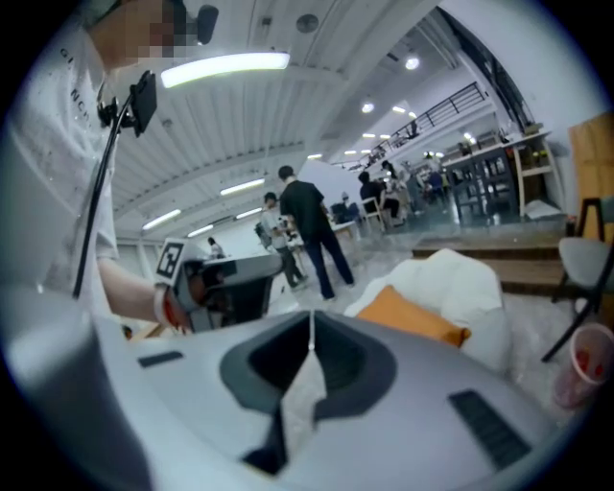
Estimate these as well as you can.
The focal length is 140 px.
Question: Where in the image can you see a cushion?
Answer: <413, 311>

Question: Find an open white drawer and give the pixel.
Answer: I can't find the open white drawer in this picture.

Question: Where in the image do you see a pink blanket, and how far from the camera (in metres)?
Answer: There isn't a pink blanket in this view.

